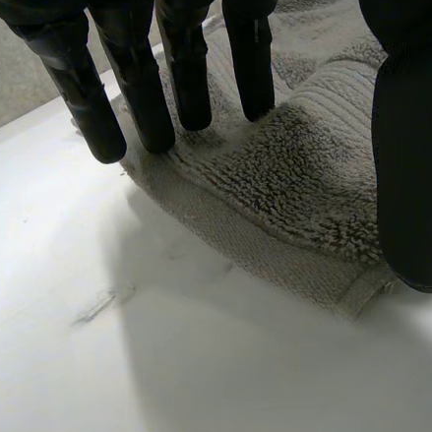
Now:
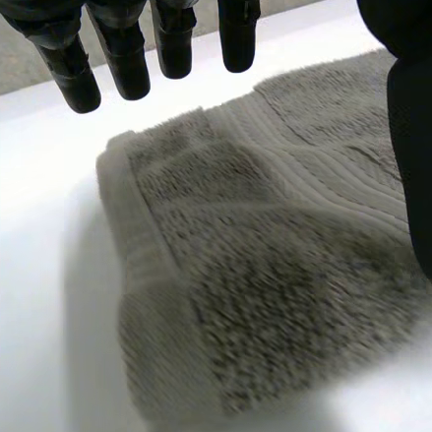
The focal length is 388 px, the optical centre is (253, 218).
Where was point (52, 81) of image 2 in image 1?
[57, 97]
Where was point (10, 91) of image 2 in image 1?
[24, 112]
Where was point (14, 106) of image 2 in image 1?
[30, 123]
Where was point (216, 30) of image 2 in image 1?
hidden
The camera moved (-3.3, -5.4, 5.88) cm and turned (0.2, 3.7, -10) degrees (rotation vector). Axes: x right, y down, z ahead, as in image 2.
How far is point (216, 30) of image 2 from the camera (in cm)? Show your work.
In image 1: hidden, so can't triangulate
Estimated depth ≈ 57.9 cm
